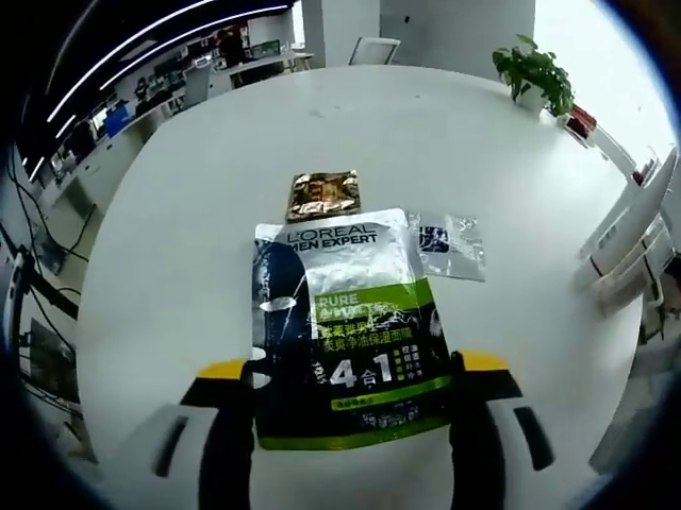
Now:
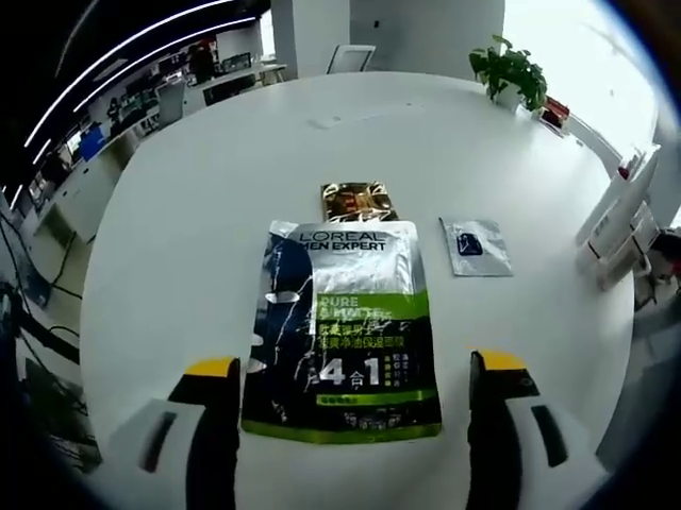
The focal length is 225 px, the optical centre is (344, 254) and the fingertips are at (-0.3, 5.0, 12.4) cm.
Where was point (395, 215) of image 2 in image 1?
[358, 203]
